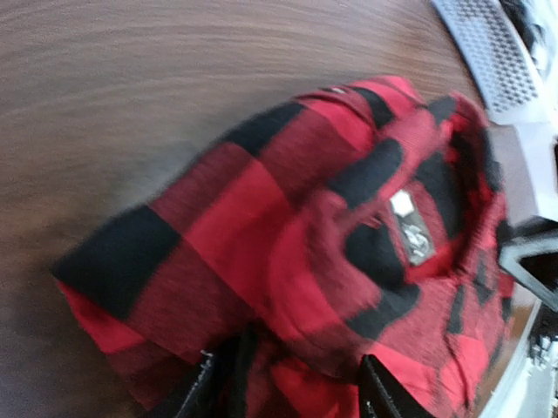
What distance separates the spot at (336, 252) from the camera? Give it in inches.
About 4.2 inches
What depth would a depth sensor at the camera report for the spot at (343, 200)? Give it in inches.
About 4.6 inches
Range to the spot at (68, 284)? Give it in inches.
About 3.5 inches
